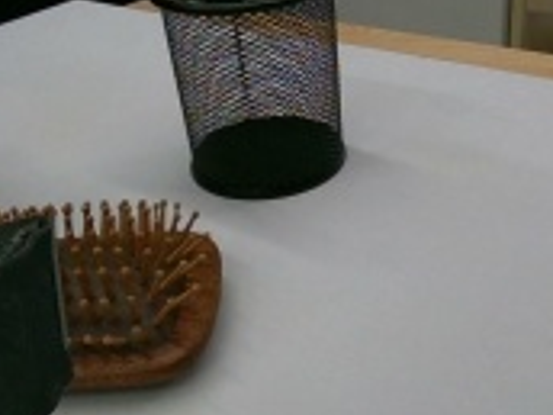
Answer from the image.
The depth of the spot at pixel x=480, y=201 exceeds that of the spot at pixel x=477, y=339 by 75 millimeters.
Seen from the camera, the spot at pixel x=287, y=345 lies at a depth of 254 millimeters.
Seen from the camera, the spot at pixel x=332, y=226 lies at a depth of 317 millimeters.
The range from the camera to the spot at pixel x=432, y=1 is 1576 millimeters.
